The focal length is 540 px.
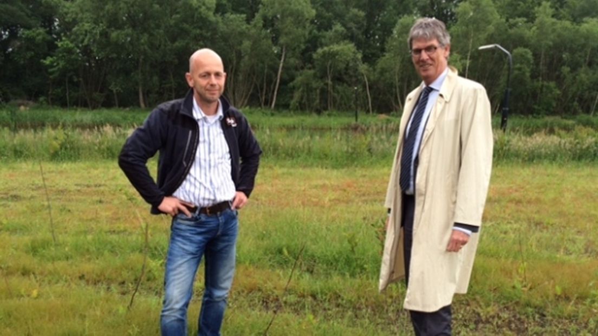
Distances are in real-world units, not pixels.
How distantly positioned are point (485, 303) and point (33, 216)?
17.7 feet

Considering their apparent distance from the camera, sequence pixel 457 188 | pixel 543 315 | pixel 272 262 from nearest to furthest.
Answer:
pixel 457 188
pixel 543 315
pixel 272 262

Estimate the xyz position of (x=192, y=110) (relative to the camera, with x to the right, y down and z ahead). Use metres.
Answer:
(-0.57, -0.31, 2.85)

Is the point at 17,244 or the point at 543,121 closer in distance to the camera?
the point at 17,244

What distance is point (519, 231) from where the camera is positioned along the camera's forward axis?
6.31m

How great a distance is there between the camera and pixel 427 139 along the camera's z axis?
266 cm

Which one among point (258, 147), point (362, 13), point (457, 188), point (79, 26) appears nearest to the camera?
point (457, 188)

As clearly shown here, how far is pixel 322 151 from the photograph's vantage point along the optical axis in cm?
1303

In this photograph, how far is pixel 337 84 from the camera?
4653 cm

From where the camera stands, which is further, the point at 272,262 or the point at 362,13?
the point at 362,13

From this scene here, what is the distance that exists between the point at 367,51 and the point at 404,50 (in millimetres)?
11694

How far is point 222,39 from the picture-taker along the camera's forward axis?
44875 mm

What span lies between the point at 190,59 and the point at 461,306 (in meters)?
2.73

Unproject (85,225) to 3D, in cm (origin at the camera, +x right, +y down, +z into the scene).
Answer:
(-250, 67, 629)

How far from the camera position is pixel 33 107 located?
42344mm

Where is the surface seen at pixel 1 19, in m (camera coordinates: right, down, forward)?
(-25.51, -12.72, 45.97)

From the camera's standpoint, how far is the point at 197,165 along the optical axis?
9.33ft

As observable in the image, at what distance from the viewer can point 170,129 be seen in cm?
281

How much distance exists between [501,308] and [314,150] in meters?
9.26

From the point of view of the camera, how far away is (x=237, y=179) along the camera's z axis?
3129mm

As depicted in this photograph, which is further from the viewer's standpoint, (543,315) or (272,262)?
(272,262)

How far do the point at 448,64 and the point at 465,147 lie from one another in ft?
1.80

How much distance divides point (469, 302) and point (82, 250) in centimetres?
358
